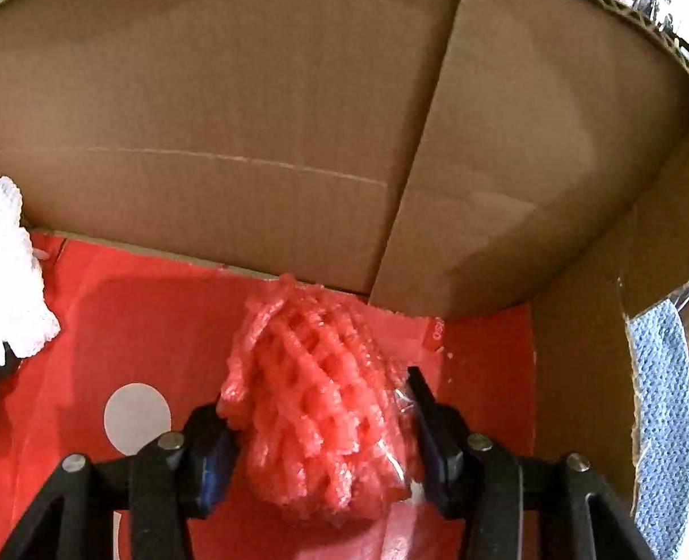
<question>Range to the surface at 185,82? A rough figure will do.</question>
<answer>approx. 7 centimetres</answer>
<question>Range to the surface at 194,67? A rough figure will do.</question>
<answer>approx. 7 centimetres</answer>
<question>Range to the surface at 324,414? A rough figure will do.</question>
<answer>approx. 8 centimetres</answer>
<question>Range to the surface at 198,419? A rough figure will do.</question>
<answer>approx. 8 centimetres</answer>
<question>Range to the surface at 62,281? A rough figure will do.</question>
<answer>approx. 14 centimetres</answer>
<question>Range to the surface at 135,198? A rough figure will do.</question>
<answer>approx. 12 centimetres</answer>
